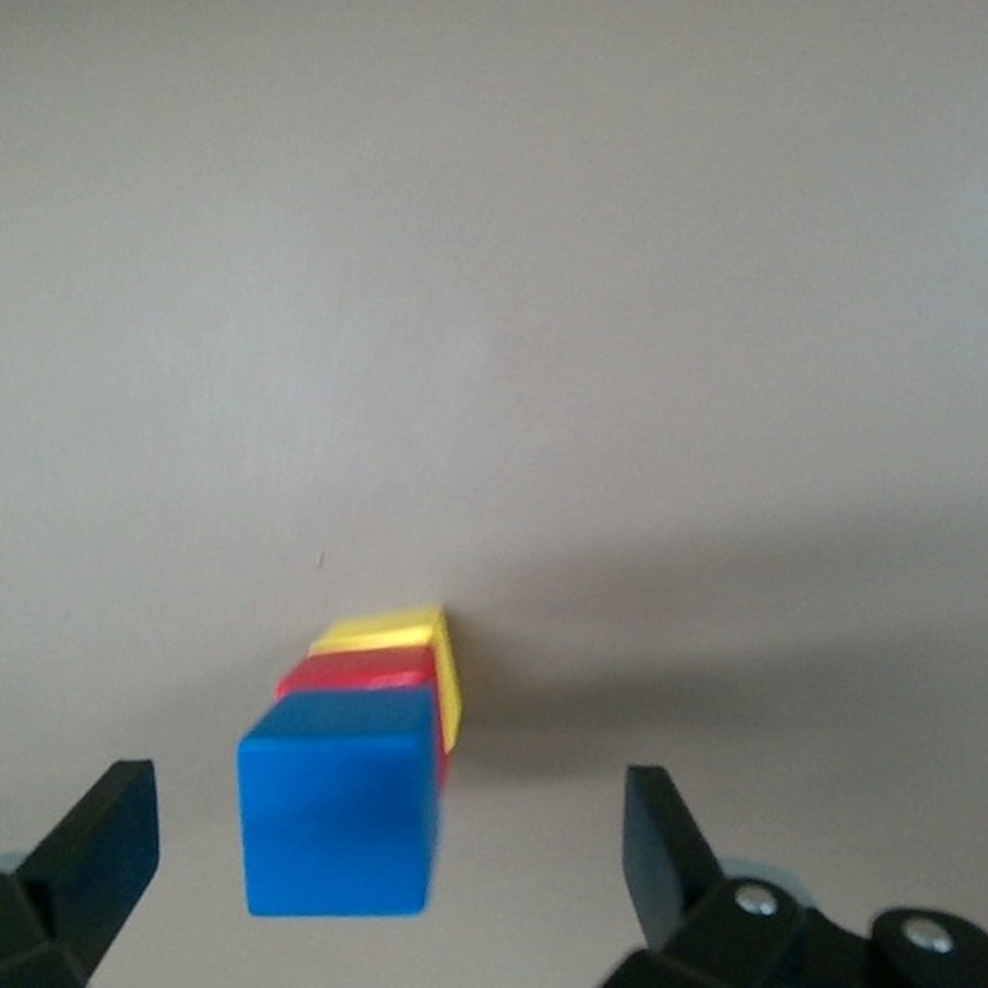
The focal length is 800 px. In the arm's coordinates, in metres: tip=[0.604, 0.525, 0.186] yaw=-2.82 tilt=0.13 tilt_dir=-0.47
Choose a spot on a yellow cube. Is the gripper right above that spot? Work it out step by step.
Yellow cube: pixel (398, 634)
Going straight down, the gripper lands at: (428, 712)
Offset right in the picture ≈ -0.022 m
Offset up in the picture ≈ 0.002 m
Picture right, in the arm's axes = (cos(yaw), sin(yaw)) = (cos(-2.82), sin(-2.82)) = (-0.949, -0.316)
Picture up, in the arm's axes = (-sin(yaw), cos(yaw)) = (0.316, -0.949)
Move = offset right × picture right + offset up × picture up = -0.022 × (-0.949, -0.316) + 0.002 × (0.316, -0.949) = (0.022, 0.005) m
Target = tip + move = (0.604, 0.525) + (0.022, 0.005) = (0.626, 0.530) m
Distance to move = √(0.022² + 0.005²) = 0.023 m
Lined up (within 0.02 m)? 0.023 ≥ 0.02, so no
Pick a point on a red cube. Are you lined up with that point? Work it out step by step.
Red cube: pixel (369, 678)
Going straight down, the gripper lands at: (428, 712)
Offset right in the picture ≈ -0.023 m
Offset up in the picture ≈ 0.000 m
Picture right, in the arm's axes = (cos(yaw), sin(yaw)) = (cos(-2.82), sin(-2.82)) = (-0.949, -0.316)
Picture up, in the arm's axes = (-sin(yaw), cos(yaw)) = (0.316, -0.949)
Move = offset right × picture right + offset up × picture up = -0.023 × (-0.949, -0.316) + 0.000 × (0.316, -0.949) = (0.022, 0.007) m
Target = tip + move = (0.604, 0.525) + (0.022, 0.007) = (0.626, 0.532) m
Distance to move = √(0.022² + 0.007²) = 0.023 m
Lined up (within 0.02 m)? 0.023 ≥ 0.02, so no
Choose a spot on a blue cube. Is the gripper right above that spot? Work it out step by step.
Blue cube: pixel (342, 826)
Going straight down, the gripper lands at: (428, 712)
Offset right in the picture ≈ -0.021 m
Offset up in the picture ≈ -0.026 m
Picture right, in the arm's axes = (cos(yaw), sin(yaw)) = (cos(-2.82), sin(-2.82)) = (-0.949, -0.316)
Picture up, in the arm's axes = (-sin(yaw), cos(yaw)) = (0.316, -0.949)
Move = offset right × picture right + offset up × picture up = -0.021 × (-0.949, -0.316) + (-0.026) × (0.316, -0.949) = (0.012, 0.031) m
Target = tip + move = (0.604, 0.525) + (0.012, 0.031) = (0.616, 0.556) m
Distance to move = √(0.012² + 0.031²) = 0.033 m
Lined up (within 0.02 m)? 0.033 ≥ 0.02, so no
